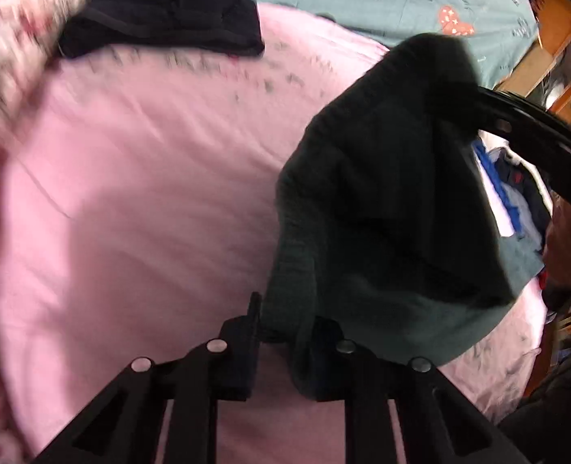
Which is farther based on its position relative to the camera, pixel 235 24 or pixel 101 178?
pixel 235 24

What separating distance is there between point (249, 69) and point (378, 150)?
0.22 m

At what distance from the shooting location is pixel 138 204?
0.13 metres

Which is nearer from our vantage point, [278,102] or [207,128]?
[207,128]

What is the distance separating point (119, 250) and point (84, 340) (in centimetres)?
5.4

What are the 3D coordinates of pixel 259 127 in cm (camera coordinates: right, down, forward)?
(-2.2, -8.8, 19.9)

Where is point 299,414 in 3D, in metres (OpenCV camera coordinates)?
(0.009, 0.104, 0.115)

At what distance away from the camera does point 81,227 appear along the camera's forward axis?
0.355ft

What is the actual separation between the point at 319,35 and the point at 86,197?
17.89 inches

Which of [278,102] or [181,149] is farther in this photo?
[278,102]

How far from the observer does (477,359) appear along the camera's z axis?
0.624ft

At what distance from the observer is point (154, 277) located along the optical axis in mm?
118

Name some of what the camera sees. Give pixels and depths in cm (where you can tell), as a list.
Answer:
- pink sheet [138, 189]: 13.4 cm
- green pants [385, 205]

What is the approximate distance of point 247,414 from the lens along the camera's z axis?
0.11 meters

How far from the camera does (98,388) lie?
79 millimetres

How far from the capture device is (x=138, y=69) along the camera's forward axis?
0.17 meters

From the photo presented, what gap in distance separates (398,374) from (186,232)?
0.416 feet

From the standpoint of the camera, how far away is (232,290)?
13.4 cm
